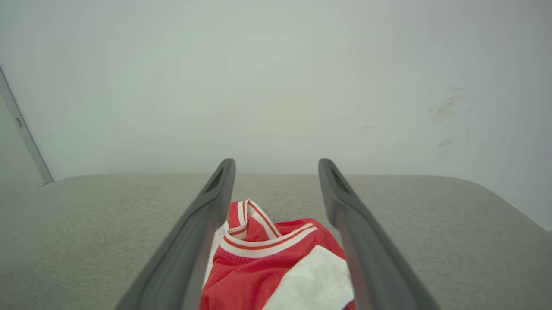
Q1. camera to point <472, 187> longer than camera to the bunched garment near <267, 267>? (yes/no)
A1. Yes.

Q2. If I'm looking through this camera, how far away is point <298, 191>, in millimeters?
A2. 416 mm.

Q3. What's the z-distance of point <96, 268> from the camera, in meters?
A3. 0.269 m.

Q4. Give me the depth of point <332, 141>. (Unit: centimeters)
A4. 62.1 cm.

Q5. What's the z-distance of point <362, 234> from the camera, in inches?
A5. 2.7 in.

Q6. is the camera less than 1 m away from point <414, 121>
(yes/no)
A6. Yes.

